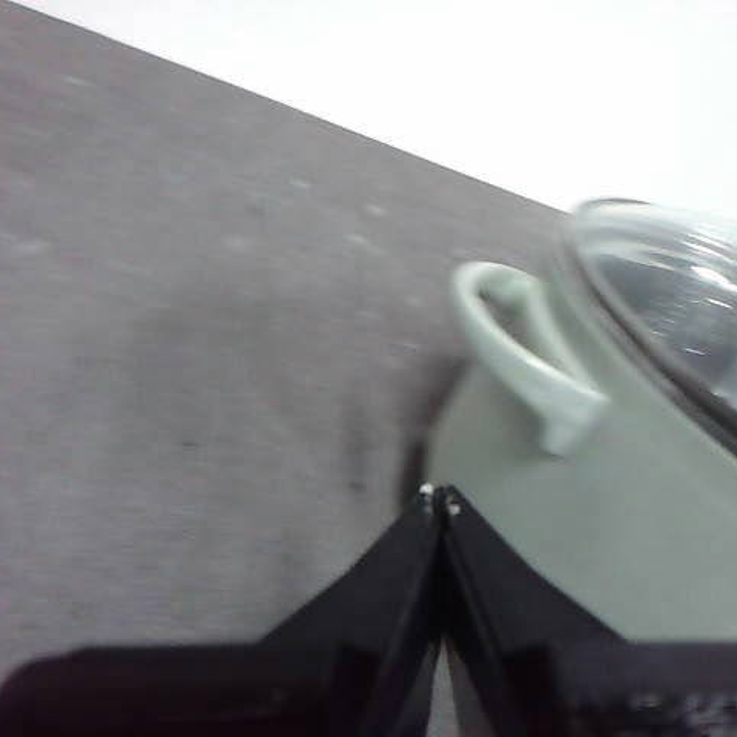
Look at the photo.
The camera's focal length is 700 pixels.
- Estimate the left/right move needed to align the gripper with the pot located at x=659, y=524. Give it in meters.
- right by 0.061 meters
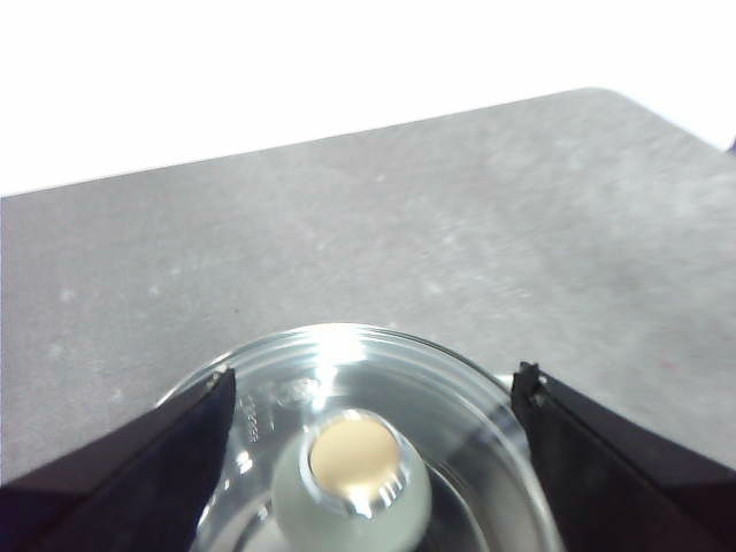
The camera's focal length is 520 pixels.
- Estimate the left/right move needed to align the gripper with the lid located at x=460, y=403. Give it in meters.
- right by 0.052 meters
